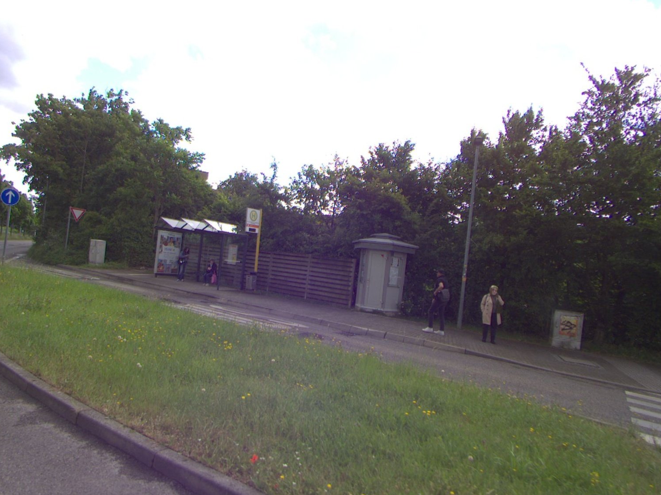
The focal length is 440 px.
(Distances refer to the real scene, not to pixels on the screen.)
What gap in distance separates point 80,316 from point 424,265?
13.1 meters

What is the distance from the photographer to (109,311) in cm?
817

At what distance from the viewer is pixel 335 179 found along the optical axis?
1953cm

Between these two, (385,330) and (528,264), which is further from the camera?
(528,264)

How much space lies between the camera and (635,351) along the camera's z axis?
14.4m

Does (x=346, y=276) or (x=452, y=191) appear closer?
(x=346, y=276)

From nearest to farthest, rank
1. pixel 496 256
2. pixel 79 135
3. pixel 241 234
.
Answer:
pixel 496 256 → pixel 241 234 → pixel 79 135

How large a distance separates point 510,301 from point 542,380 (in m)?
7.80

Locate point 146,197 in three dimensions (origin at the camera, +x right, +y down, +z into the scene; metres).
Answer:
(-10.17, -2.67, 23.41)

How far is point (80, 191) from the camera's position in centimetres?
3008

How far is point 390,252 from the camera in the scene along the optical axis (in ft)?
50.3

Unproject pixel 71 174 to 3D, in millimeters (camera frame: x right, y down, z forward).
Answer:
(-17898, -4896, 29069)

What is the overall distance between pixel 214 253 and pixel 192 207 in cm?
690

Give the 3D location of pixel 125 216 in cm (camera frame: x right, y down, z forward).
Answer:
(-1168, -171, 2401)

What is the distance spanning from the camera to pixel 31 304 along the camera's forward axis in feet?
23.9

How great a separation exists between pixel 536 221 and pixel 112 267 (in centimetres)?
2005

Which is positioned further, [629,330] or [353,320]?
[629,330]

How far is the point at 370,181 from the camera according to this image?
59.4 feet

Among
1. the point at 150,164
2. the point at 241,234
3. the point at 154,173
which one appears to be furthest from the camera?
the point at 150,164

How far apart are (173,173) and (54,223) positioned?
40.5ft

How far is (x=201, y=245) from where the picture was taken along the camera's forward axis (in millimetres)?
20318

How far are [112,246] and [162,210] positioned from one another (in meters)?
3.50

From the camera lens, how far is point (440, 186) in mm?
17057
